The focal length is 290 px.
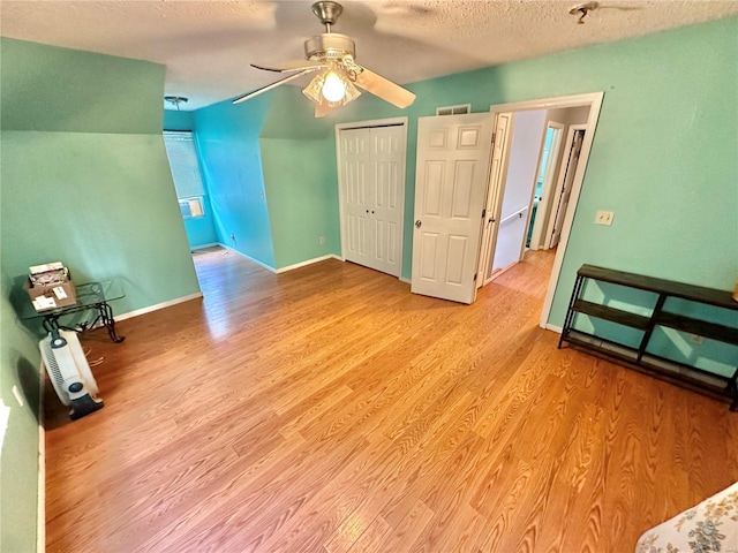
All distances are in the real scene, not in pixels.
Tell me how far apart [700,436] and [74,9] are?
4019 mm

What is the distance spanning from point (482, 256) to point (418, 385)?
1.83m

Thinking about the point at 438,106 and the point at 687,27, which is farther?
the point at 438,106

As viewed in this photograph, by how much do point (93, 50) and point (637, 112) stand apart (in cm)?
363

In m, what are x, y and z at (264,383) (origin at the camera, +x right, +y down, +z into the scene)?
(-0.77, 0.78, 2.14)

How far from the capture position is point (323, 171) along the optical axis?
4258 millimetres

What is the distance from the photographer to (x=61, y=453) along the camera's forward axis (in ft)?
5.38

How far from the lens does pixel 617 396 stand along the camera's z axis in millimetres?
1964

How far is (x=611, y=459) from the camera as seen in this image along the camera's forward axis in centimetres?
157

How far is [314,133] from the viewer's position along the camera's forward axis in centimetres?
392

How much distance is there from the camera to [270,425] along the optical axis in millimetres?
1805

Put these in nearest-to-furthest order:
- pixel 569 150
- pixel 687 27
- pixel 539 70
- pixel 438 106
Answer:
pixel 687 27
pixel 539 70
pixel 438 106
pixel 569 150

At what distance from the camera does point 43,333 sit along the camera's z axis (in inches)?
101

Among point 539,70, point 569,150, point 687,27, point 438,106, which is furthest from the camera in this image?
point 569,150

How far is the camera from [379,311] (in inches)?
122

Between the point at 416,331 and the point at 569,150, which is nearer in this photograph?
the point at 416,331

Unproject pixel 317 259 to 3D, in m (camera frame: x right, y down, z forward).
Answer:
(-0.82, -0.27, 4.64)

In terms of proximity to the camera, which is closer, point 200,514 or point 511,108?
point 200,514

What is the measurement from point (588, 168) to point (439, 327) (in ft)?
5.67

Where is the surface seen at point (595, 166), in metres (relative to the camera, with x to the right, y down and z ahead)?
(1.68, -0.82, 2.16)

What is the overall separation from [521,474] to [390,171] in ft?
10.3

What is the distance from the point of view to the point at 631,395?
6.47ft

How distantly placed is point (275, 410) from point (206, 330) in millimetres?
1352
